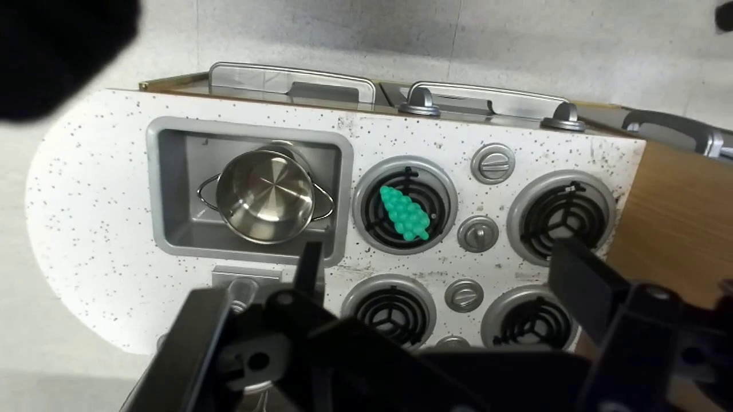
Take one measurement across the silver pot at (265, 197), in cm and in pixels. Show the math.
Physical span ≈ 12.9 cm
Edge pixels: (235, 158), (295, 236)
Span in the image = √((295 − 235)² + (236 − 158)²) = 98 px
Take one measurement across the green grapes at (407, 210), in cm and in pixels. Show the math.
Physical span ≈ 4.1 cm
Edge pixels: (390, 220), (419, 204)
Span in the image = √((419 − 390)² + (220 − 204)²) = 33 px
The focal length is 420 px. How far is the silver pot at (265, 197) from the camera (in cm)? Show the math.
Distance from the camera = focal length × physical span / span in the image = 420 × 12.9 / 98 = 55.3 cm
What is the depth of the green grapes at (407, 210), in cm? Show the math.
Distance from the camera = focal length × physical span / span in the image = 420 × 4.1 / 33 = 52.2 cm
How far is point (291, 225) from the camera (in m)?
0.573
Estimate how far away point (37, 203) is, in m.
0.541
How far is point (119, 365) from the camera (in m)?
1.364
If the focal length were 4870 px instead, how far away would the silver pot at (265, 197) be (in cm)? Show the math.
Distance from the camera = focal length × physical span / span in the image = 4870 × 12.9 / 98 = 641.1 cm
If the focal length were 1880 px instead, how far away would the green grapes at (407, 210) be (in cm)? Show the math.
Distance from the camera = focal length × physical span / span in the image = 1880 × 4.1 / 33 = 233.6 cm
